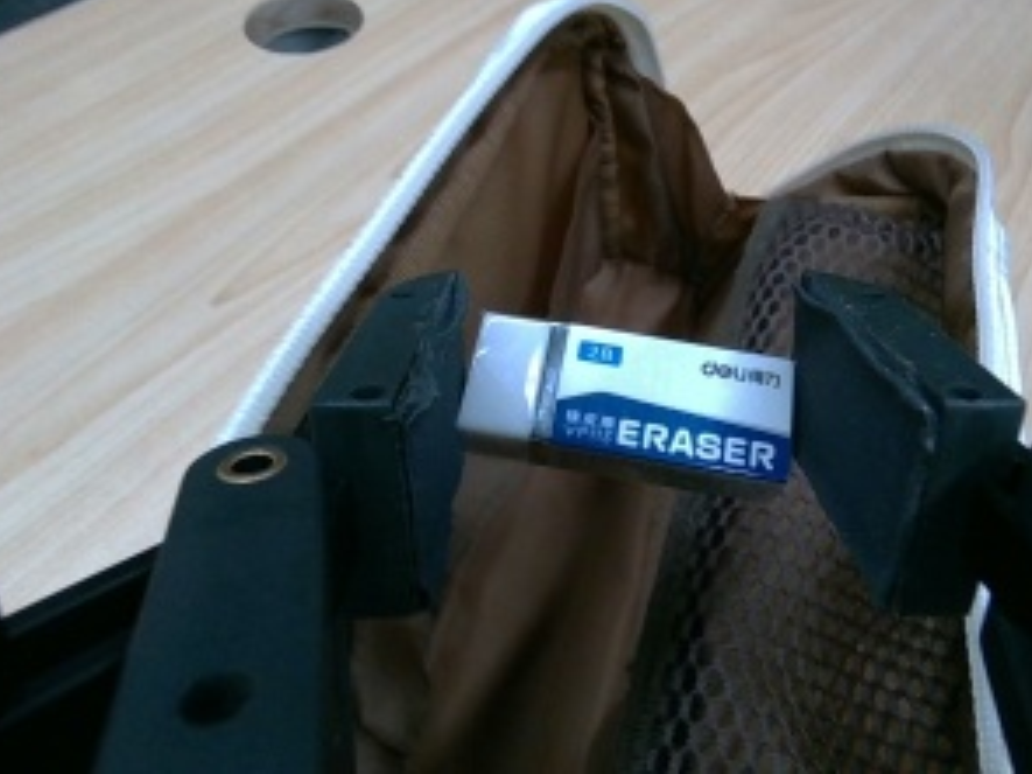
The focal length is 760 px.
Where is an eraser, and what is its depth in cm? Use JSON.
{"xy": [596, 397], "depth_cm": 10.3}
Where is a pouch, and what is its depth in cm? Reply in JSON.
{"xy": [655, 635], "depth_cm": 12.9}
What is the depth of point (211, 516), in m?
0.065
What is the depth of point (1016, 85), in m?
0.322
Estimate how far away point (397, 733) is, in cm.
14.7
